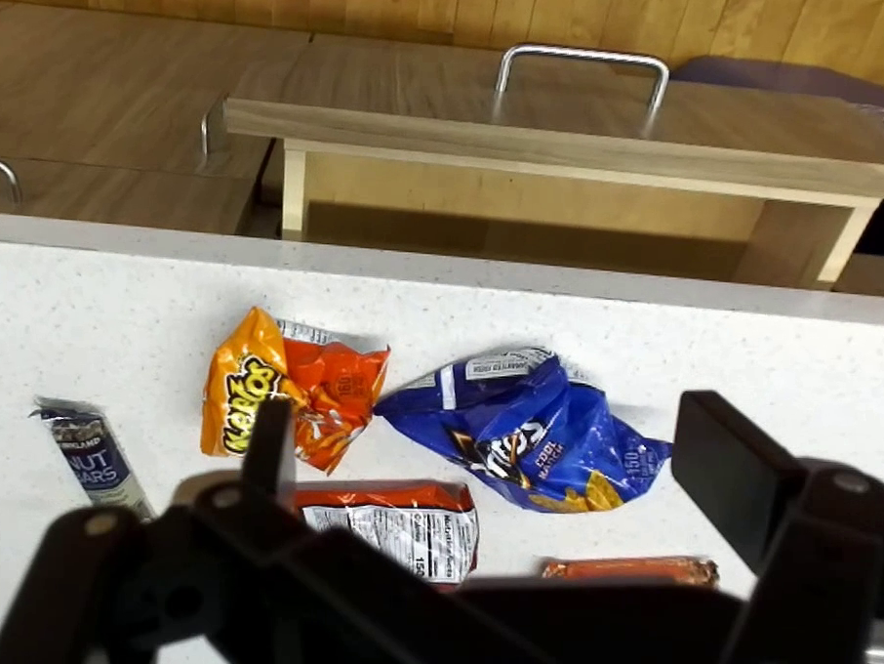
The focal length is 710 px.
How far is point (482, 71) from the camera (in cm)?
49.8
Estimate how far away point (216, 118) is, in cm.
67.4
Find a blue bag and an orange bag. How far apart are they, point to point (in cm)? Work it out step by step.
Blue bag: pixel (498, 413), depth ≈ 40.2 cm
Orange bag: pixel (281, 359), depth ≈ 39.0 cm
Difference in the image plane ≈ 12.5 cm
Depth difference = 40.2 - 39.0 = 1.2 cm
Straight-line distance = √(difference in the image plane² + depth difference²) = √(12.5² + 1.2²) = 12.6 cm
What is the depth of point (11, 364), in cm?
45.4
